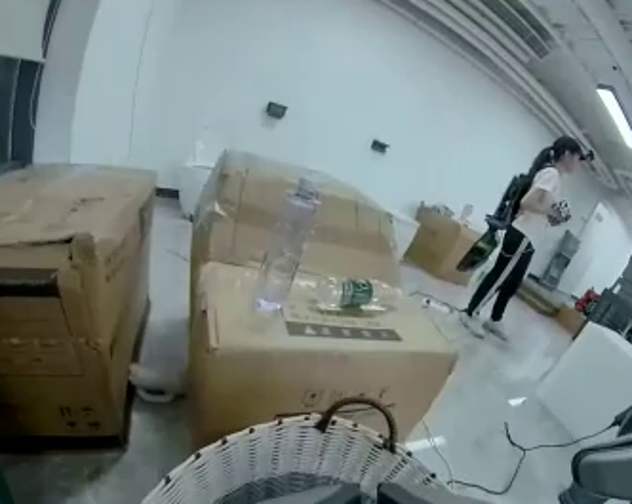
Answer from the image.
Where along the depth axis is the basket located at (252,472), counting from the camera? In this image, the depth of the basket located at (252,472) is roughly 33cm.
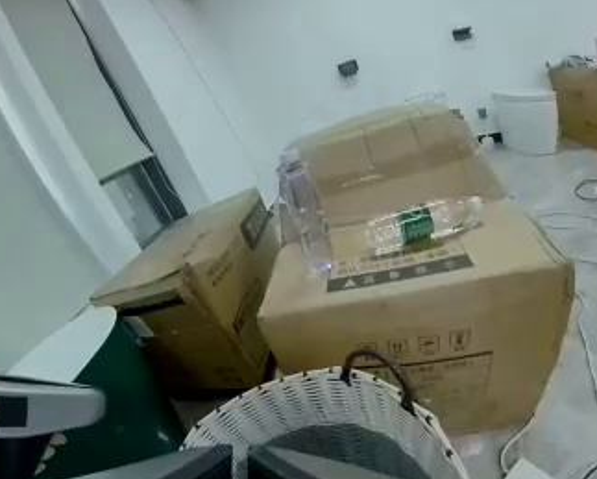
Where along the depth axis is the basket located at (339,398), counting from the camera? In this image, the depth of the basket located at (339,398) is roughly 37cm.
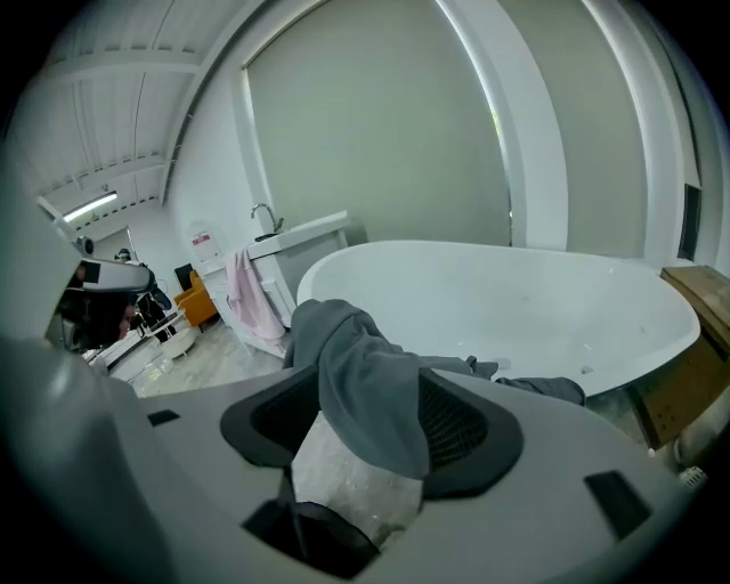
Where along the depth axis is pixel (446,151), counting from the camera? In this image, the depth of pixel (446,151) is roughly 64cm.
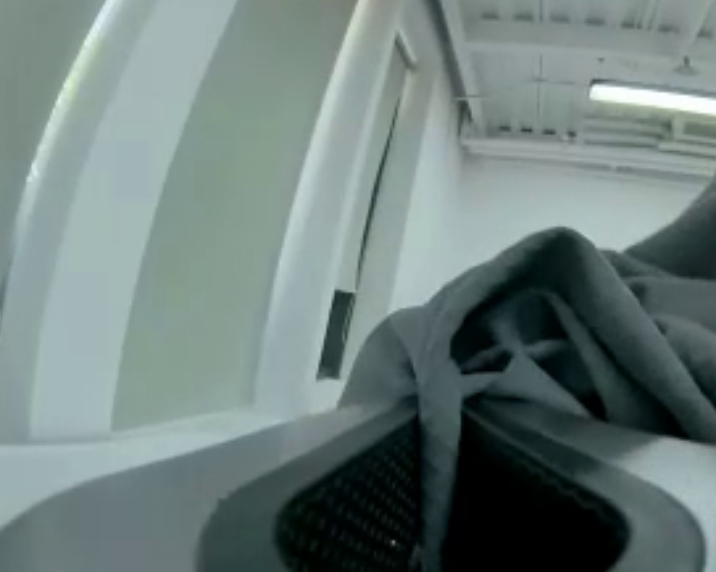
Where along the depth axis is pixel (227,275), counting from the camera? In this image, the depth of pixel (227,275) is roughly 131cm.
